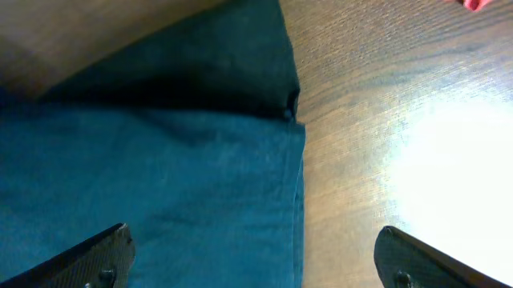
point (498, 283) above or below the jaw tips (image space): below
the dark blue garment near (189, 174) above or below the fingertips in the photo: above
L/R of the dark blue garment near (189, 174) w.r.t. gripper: left
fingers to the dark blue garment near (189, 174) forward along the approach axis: 6 inches
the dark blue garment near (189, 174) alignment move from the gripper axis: left: 3 inches, down: 3 inches
